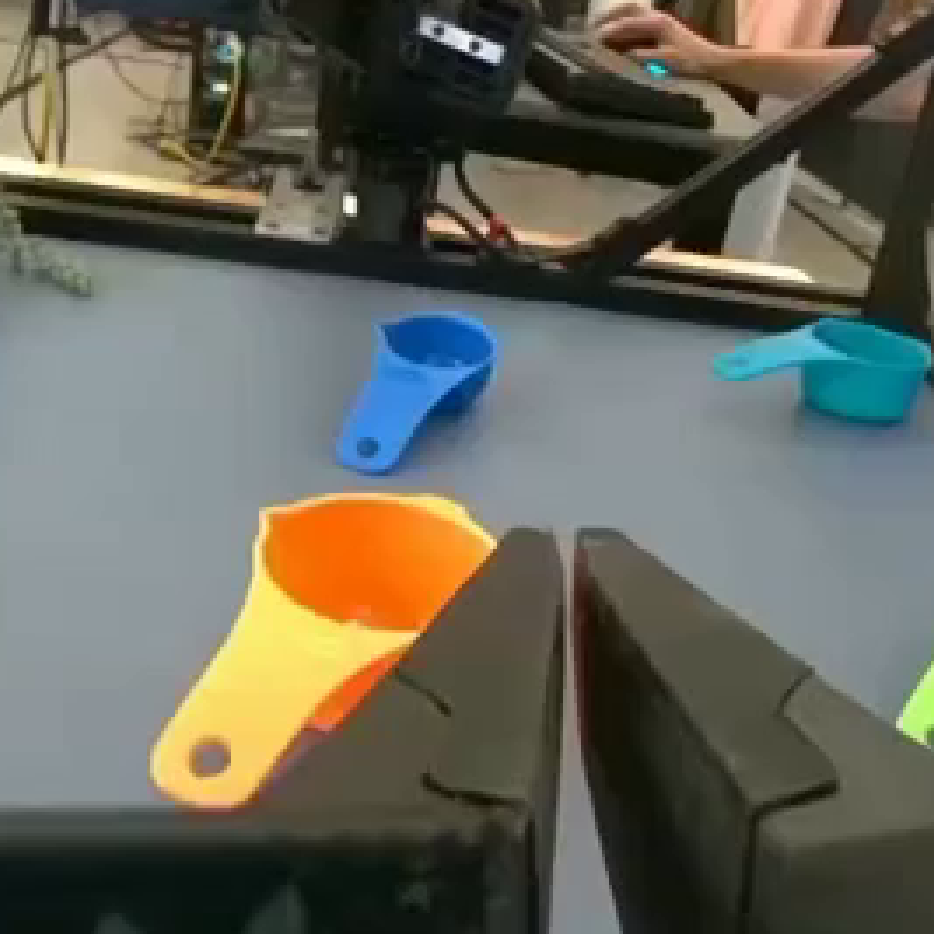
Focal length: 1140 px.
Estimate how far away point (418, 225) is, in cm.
75.4
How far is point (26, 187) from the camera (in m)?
0.760
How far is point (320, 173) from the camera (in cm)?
82.3
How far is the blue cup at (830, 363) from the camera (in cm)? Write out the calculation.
True size ~ 9.5 cm
Edges: (757, 342), (918, 390)
Apparent size = sqrt((918 - 757)**2 + (390 - 342)**2) = 168 px
Depth = focal length * true size / apparent size = 1140 * 9.5 / 168 = 64.5 cm
